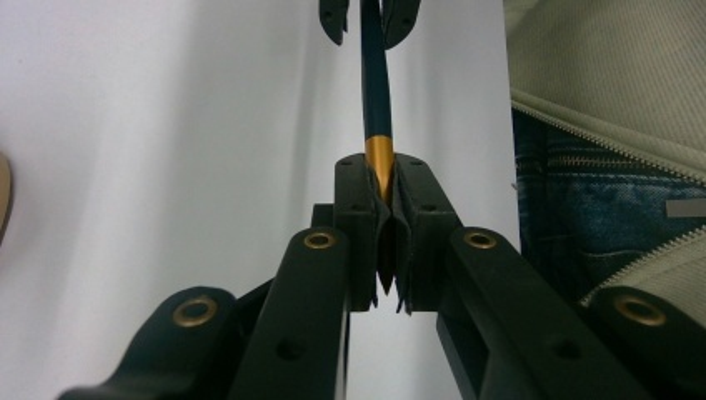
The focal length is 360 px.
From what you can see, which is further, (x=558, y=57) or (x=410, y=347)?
(x=558, y=57)

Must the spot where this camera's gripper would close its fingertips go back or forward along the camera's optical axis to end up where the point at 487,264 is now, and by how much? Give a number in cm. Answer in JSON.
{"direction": "back", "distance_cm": 4.4}

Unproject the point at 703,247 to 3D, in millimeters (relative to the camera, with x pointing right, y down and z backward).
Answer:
(152, 21, -156)

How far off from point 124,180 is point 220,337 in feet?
0.54

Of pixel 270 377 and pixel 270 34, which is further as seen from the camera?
pixel 270 34

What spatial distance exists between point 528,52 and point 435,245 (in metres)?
0.22

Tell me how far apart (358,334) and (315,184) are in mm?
78

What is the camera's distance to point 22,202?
0.18 m

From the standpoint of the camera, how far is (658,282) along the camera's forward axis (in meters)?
0.17

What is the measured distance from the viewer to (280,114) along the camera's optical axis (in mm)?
199

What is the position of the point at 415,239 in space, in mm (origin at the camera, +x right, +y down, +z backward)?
(14, 8, -79)

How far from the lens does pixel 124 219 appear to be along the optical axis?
0.585ft

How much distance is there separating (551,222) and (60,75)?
30.1 centimetres

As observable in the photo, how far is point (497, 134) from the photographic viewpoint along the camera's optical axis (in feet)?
0.67

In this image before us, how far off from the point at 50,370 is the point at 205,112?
0.457 ft

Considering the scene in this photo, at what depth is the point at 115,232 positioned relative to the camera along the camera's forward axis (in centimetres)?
17.6

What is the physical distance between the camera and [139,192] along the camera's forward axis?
0.18m

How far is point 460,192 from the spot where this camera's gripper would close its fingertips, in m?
0.10

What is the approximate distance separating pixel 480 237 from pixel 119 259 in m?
0.17

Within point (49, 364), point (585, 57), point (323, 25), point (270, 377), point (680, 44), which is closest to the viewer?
point (270, 377)

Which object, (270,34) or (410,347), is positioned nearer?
(410,347)

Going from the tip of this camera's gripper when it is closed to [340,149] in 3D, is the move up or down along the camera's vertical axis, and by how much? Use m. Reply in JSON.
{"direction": "up", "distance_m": 0.030}

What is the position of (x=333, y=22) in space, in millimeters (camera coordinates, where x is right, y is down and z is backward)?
(-6, -59, -119)

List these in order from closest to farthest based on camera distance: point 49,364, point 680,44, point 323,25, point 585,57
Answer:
1. point 323,25
2. point 49,364
3. point 680,44
4. point 585,57

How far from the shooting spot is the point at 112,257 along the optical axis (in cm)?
17.3

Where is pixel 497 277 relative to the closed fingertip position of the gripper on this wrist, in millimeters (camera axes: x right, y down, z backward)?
(16, 12, 48)

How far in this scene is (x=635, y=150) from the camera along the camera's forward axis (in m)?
0.18
